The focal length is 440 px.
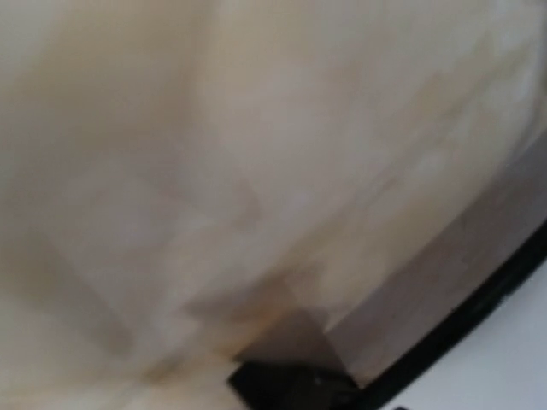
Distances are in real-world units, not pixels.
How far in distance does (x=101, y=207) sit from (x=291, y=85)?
33mm

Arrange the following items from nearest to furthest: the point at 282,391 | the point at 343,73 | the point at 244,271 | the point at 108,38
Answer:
the point at 108,38 < the point at 343,73 < the point at 244,271 < the point at 282,391

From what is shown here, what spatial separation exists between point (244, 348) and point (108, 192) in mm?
65

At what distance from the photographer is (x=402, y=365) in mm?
103

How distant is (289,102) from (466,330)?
0.07 m

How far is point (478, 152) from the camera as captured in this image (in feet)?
0.34

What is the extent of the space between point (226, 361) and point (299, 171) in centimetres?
6.0

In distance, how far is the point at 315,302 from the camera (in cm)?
11.1

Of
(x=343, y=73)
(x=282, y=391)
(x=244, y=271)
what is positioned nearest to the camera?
(x=343, y=73)

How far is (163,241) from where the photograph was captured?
7.2cm

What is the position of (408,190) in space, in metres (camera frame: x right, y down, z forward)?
(0.032, -0.003, 0.098)

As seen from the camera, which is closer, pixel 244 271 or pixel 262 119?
pixel 262 119

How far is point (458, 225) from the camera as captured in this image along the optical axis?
125 mm

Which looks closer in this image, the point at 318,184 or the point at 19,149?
the point at 19,149

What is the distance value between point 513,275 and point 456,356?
2.5 cm

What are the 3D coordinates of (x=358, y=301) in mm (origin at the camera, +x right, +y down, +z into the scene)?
(26, 28, 124)

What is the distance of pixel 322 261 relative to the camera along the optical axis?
0.327 ft

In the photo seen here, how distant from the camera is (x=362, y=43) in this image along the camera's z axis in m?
0.07

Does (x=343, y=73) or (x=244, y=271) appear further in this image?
(x=244, y=271)

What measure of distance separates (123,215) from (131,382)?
5.1cm

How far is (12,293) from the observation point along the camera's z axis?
0.06 metres

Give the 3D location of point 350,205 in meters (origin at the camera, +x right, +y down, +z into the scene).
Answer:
(0.017, 0.000, 0.091)

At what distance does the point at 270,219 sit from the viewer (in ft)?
0.27
